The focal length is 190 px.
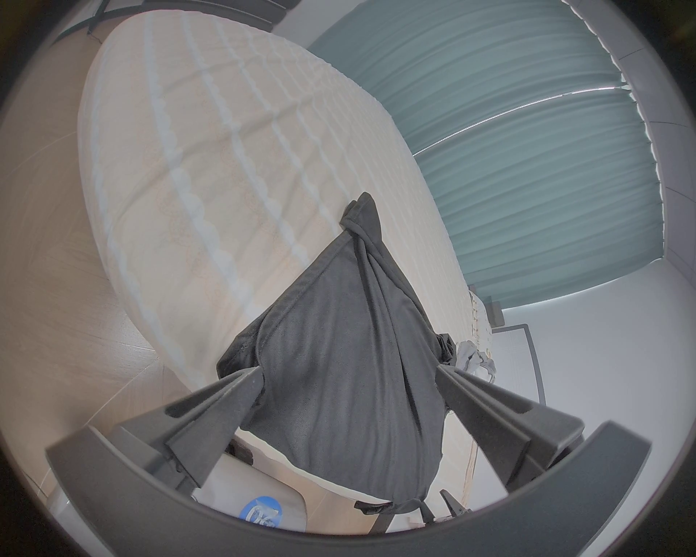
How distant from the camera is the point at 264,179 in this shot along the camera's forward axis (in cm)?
18.0

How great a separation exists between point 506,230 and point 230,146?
1.878 metres

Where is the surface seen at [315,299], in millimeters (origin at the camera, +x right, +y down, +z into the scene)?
(-33, 22, 194)

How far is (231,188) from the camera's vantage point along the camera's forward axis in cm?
14.9

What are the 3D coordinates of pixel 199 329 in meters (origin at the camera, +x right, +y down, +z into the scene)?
(-0.107, 0.037, 0.113)

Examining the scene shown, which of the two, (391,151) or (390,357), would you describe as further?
(391,151)

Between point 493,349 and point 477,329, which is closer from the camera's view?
point 477,329

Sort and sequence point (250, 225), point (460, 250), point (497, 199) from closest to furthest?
point (250, 225) < point (497, 199) < point (460, 250)

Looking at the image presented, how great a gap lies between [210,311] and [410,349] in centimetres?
32.2

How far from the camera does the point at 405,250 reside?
43.9 cm

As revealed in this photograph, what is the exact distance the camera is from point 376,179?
16.48 inches

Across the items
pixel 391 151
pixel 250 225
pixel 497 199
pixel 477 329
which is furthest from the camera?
pixel 497 199

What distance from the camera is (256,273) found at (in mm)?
155

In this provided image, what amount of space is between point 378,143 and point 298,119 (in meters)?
0.394

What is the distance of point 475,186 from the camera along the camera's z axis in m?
1.256

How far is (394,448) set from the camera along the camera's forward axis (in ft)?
0.746

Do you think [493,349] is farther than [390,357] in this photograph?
Yes

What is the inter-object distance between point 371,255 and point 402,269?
133 millimetres

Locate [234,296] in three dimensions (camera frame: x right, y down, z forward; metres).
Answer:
(-0.090, 0.014, 0.136)

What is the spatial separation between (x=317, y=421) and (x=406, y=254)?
0.382 meters

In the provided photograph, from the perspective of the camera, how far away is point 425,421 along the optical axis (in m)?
0.316

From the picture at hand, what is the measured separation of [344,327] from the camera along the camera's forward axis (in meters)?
0.220

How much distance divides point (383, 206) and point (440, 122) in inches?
56.86
